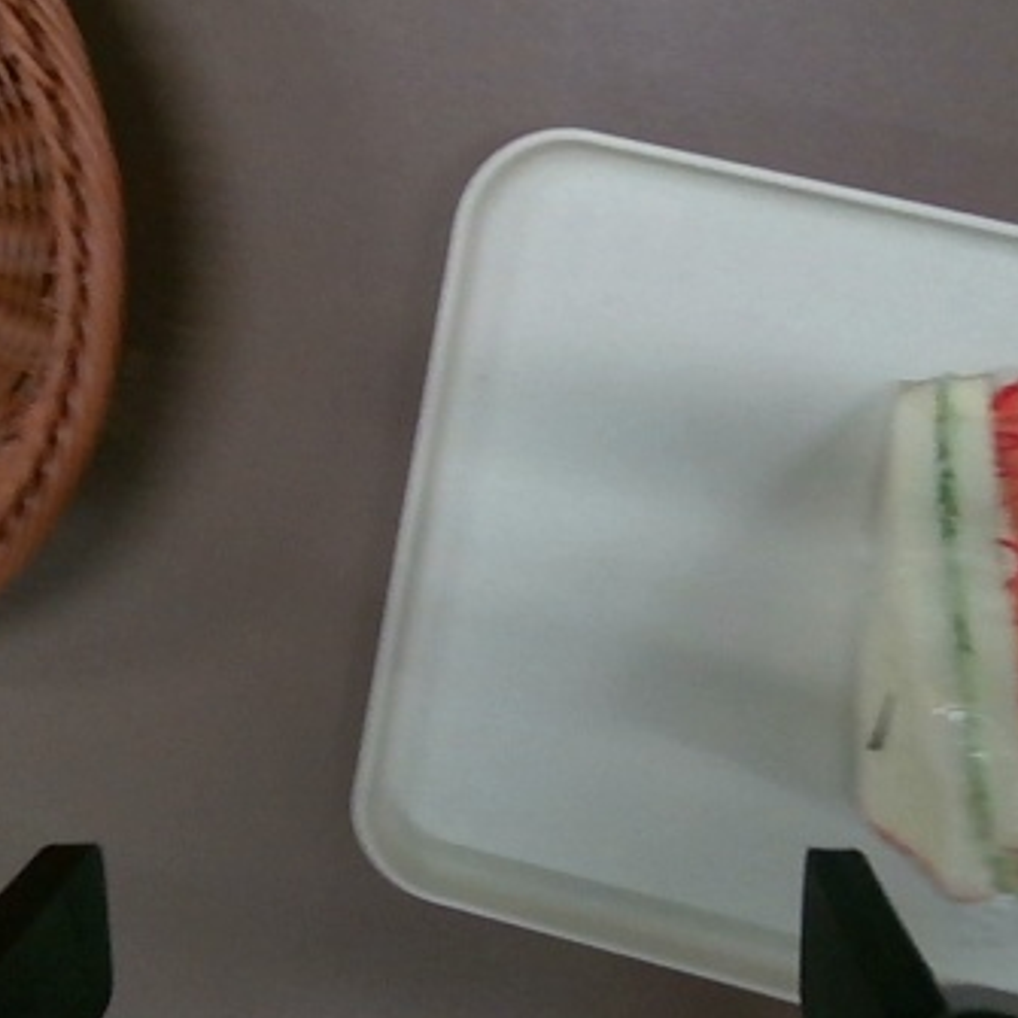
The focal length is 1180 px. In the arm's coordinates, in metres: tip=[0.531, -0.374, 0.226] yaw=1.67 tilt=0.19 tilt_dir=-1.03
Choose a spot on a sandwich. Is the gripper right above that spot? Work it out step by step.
Sandwich: at (998, 639)
Spot straight below the gripper: (627, 482)
Error right in the image ≈ 0.105 m
Error up in the image ≈ -0.027 m
Image right, in the arm's axes = (cos(yaw), sin(yaw)) = (cos(1.67), sin(1.67)) = (-0.099, 0.995)
Image up, in the arm's axes = (-sin(yaw), cos(yaw)) = (-0.995, -0.099)
Move = error right × image right + error up × image up = 0.105 × (-0.099, 0.995) + (-0.027) × (-0.995, -0.099) = (0.016, 0.107) m
Target = tip + move = (0.531, -0.374) + (0.016, 0.107) = (0.547, -0.267) m
Distance to move = √(0.016² + 0.107²) = 0.108 m
Lined up (within 0.02 m)? 0.108 ≥ 0.02, so no
